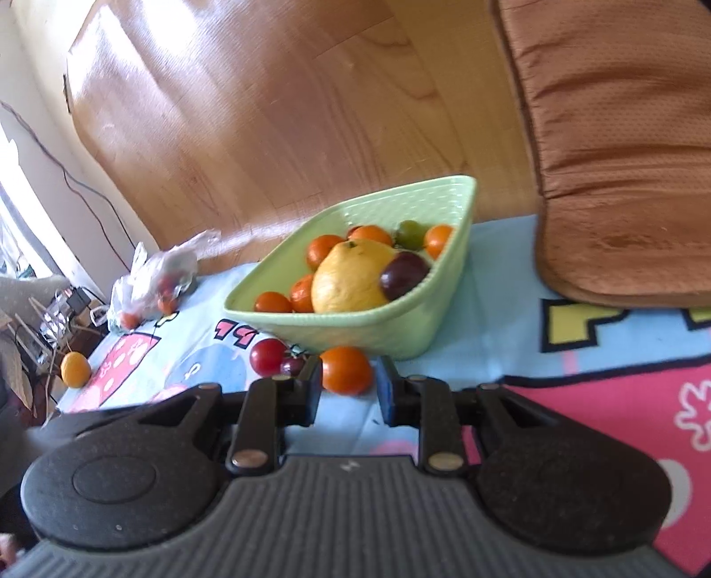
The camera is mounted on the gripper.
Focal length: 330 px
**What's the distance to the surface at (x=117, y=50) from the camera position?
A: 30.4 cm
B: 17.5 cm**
A

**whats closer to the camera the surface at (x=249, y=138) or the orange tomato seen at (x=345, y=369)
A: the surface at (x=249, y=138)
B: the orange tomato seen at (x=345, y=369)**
B

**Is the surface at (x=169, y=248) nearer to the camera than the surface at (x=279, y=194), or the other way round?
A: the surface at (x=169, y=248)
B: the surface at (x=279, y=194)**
B

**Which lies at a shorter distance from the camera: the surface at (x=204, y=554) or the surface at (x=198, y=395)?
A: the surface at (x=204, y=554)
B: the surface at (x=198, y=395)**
A

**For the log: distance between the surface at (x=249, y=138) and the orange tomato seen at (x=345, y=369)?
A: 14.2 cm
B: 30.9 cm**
B

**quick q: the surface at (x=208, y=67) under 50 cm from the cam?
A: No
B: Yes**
B

